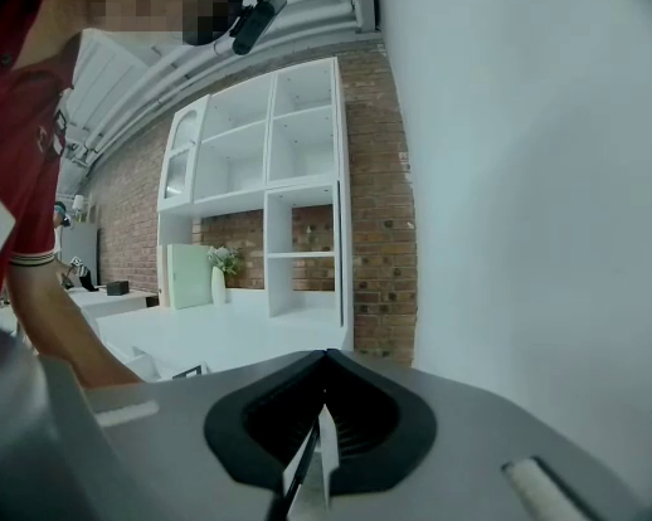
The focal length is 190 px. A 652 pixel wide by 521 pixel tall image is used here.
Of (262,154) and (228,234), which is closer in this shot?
(262,154)

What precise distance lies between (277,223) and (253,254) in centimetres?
37.1

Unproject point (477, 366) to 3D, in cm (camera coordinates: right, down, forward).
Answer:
(33.1, 23.3, 31.7)

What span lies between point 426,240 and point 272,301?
65.7 cm

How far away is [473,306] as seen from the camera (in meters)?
0.361

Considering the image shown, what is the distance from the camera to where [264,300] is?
95.3 centimetres

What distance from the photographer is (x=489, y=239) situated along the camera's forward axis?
0.303m

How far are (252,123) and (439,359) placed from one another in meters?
1.188

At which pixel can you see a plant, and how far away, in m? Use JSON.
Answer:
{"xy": [224, 257], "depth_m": 0.944}

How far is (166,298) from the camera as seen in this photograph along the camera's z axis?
31.94 inches

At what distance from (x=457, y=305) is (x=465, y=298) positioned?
4.9cm

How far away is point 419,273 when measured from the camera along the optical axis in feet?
2.686

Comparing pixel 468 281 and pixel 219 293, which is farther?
pixel 219 293

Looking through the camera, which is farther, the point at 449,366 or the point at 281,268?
the point at 281,268

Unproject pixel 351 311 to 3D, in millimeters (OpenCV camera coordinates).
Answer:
(104, 207, 753)

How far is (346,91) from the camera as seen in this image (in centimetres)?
91.4

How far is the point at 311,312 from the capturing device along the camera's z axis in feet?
2.585

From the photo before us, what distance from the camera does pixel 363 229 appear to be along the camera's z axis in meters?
0.913
